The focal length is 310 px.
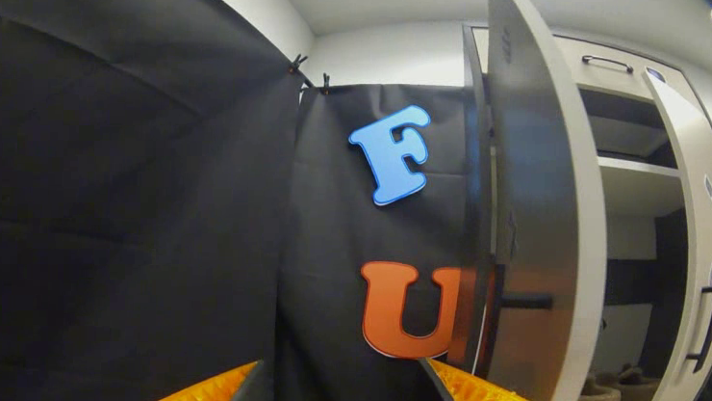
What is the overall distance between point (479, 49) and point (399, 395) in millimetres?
903

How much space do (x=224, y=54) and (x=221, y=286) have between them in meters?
0.611

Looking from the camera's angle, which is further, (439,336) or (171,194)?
(439,336)

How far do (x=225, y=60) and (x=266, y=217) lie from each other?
1.528 feet

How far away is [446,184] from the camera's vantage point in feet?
2.941

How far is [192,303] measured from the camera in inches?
20.46

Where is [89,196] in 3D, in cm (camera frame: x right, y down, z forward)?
(-41.4, -2.2, 34.7)

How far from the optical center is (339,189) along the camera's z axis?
2.965 ft

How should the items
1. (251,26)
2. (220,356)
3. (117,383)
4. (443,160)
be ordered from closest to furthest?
1. (117,383)
2. (220,356)
3. (251,26)
4. (443,160)

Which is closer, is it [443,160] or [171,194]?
[171,194]

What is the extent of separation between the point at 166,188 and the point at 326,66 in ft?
4.858

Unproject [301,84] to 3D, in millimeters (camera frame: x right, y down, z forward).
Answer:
(-183, -455, 978)

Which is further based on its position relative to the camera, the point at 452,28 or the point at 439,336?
the point at 452,28

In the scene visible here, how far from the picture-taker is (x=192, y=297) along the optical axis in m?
0.521

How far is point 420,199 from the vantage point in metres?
0.894

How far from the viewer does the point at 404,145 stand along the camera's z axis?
0.959m

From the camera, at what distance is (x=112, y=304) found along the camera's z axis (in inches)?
14.01

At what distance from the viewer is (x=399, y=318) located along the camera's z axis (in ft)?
2.485

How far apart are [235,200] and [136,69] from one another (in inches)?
15.93

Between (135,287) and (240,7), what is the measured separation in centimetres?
134.7

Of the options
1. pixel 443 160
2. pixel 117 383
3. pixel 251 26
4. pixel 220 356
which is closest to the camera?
pixel 117 383

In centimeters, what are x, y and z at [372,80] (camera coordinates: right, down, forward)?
(9.0, -73.5, 154.2)

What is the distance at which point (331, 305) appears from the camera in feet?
2.527
